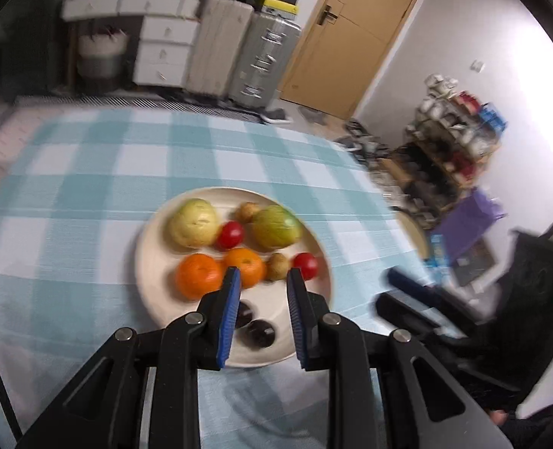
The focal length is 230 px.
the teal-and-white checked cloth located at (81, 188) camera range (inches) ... 9.2
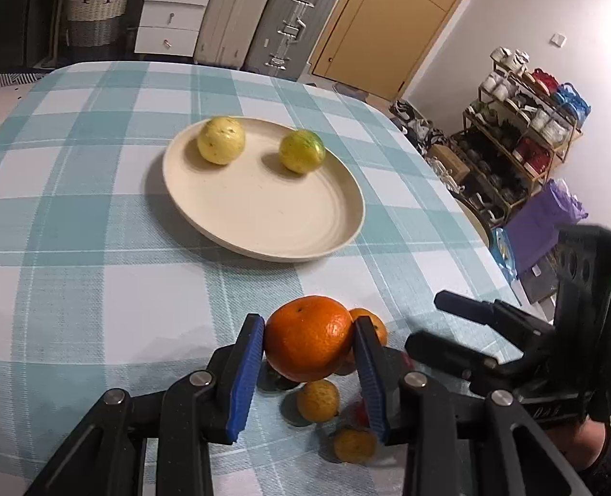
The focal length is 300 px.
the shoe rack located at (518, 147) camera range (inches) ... 55.4
